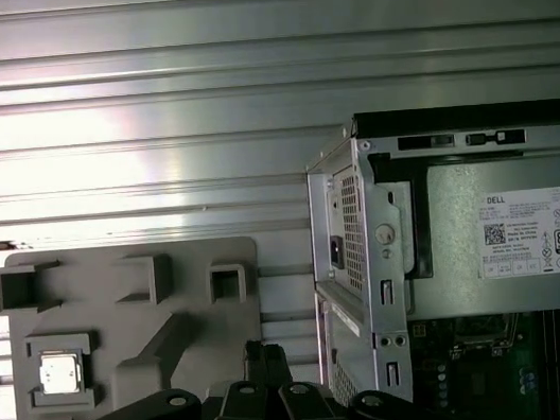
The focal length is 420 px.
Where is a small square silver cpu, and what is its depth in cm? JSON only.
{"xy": [60, 368], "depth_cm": 35.0}
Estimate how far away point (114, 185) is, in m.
0.368
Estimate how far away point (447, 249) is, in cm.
20.7
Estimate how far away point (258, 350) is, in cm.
15.9
